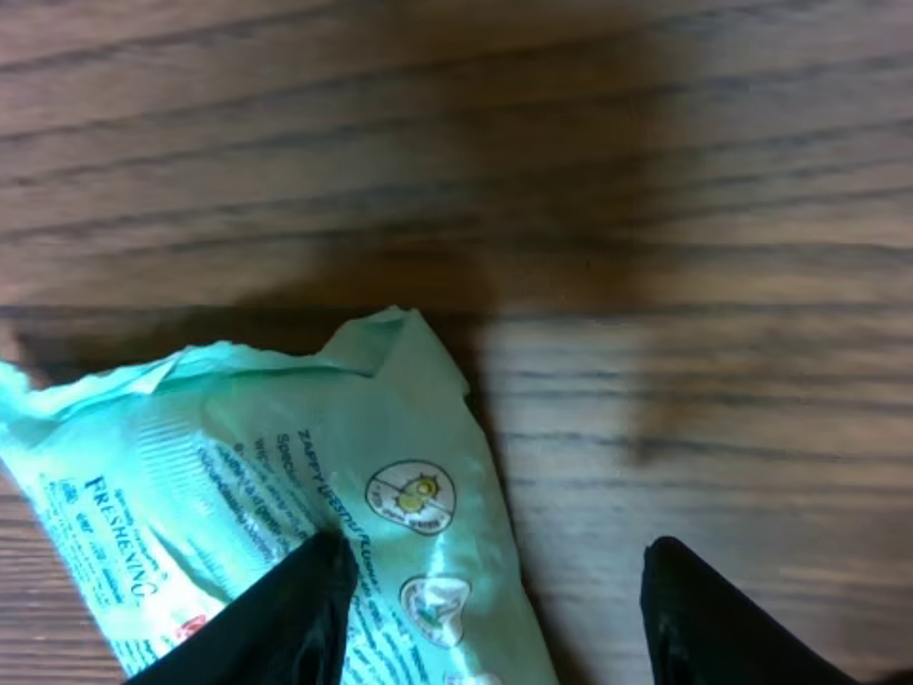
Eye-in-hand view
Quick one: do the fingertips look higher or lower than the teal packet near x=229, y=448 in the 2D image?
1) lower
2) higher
1
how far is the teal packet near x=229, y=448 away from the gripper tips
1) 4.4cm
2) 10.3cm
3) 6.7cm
1
